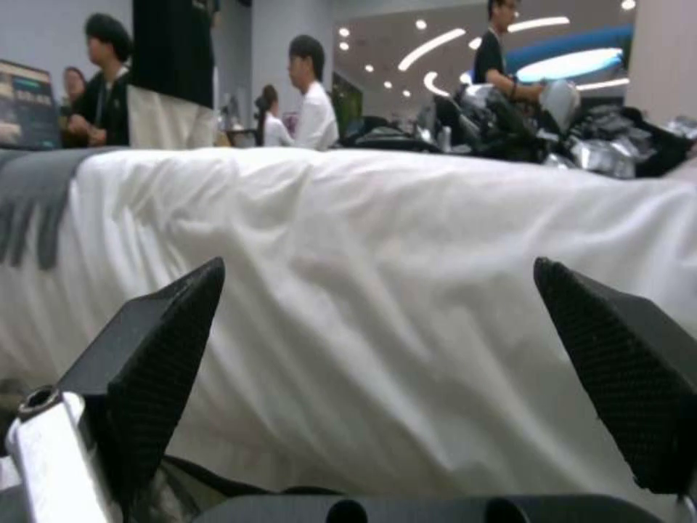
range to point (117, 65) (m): 1.963
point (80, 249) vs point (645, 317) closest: point (645, 317)
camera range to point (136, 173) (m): 0.437
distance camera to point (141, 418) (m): 0.078
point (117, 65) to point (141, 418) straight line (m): 2.438
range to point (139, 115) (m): 1.219
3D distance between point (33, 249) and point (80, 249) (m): 0.127
